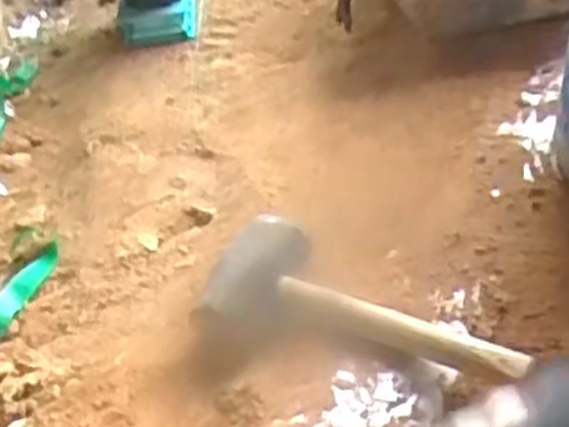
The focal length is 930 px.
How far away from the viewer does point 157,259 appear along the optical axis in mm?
922

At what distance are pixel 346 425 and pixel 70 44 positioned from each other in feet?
2.486

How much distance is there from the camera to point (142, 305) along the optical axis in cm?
87.6

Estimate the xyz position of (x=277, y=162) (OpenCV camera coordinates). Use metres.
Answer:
(-0.007, -0.054, 0.989)

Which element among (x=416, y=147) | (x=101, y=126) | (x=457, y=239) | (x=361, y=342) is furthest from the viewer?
(x=101, y=126)

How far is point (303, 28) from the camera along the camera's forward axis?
3.930 ft

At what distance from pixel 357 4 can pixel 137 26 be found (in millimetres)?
288

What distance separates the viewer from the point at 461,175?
928mm

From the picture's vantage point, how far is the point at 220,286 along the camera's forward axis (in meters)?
0.779

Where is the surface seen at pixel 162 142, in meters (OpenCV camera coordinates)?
(-0.138, -0.080, 1.051)

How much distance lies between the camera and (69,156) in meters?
1.074

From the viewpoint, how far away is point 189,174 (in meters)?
1.012

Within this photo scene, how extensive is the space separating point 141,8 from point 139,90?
11.3cm

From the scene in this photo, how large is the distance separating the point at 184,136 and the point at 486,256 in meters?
0.394

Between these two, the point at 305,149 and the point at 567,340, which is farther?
the point at 305,149

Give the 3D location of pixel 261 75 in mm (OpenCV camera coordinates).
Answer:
(-29, -172, 1147)

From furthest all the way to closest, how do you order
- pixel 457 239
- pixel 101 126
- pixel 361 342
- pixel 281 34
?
1. pixel 281 34
2. pixel 101 126
3. pixel 457 239
4. pixel 361 342

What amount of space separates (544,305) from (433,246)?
108 millimetres

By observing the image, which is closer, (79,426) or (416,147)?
(79,426)

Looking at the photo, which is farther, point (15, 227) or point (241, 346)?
point (15, 227)

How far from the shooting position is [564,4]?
112.3 cm

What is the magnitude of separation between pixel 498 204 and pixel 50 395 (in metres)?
0.441

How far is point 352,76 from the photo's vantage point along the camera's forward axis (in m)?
1.100
